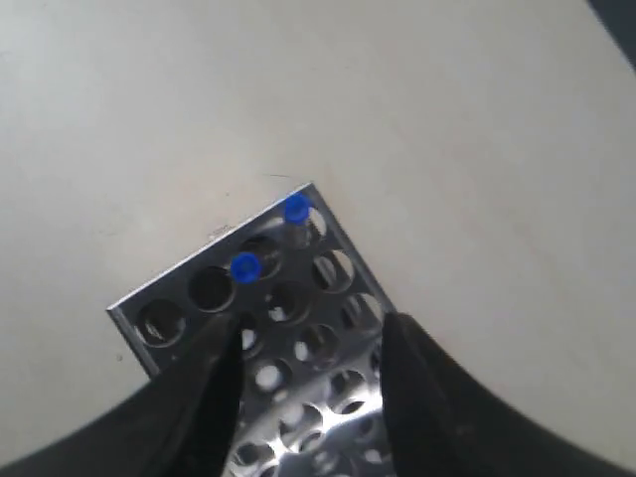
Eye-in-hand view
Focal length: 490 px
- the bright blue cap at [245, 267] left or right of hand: left
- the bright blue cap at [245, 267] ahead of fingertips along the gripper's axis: 74 millimetres
